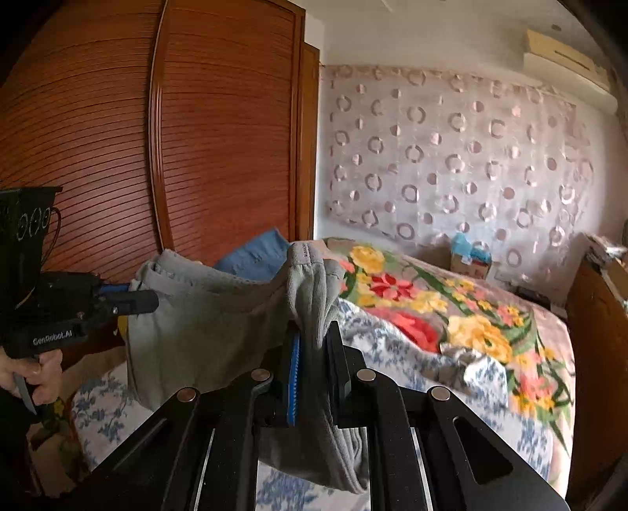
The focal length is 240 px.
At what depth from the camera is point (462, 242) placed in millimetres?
1627

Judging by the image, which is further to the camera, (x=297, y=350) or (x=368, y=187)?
(x=368, y=187)

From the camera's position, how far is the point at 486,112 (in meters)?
1.169

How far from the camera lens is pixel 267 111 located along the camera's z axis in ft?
3.114

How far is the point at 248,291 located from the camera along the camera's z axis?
0.162 m

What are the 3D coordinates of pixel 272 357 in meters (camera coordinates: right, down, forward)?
(-0.017, 0.038, 0.100)

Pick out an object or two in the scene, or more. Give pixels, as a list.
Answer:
- bed (412, 346)
- wooden wardrobe (98, 138)

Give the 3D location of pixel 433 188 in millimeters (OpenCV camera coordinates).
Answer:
(959, -641, 1691)

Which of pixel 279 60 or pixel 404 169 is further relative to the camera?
pixel 404 169

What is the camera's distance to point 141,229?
703 mm

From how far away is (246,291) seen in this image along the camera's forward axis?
0.534 feet

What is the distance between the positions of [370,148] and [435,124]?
24.33 inches

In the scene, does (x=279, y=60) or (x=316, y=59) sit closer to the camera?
(x=279, y=60)

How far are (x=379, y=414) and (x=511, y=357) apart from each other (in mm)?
992

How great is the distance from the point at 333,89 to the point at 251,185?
1.575m

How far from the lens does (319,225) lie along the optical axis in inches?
98.53

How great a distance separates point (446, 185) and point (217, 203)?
5.363ft

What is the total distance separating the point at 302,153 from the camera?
1235 millimetres
